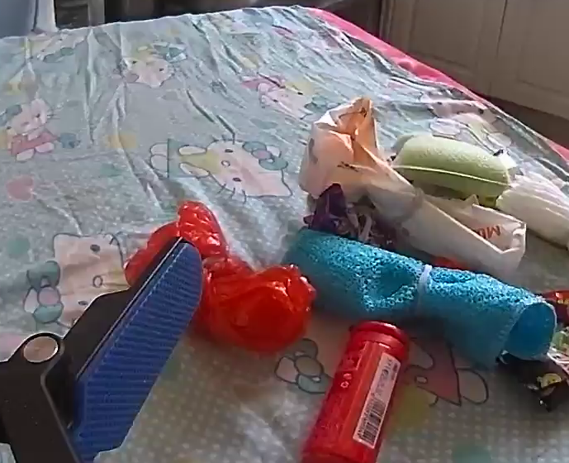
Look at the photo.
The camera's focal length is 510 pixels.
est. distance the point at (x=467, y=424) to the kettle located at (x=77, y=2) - kettle not visible
red tube (x, y) - (x=356, y=398)
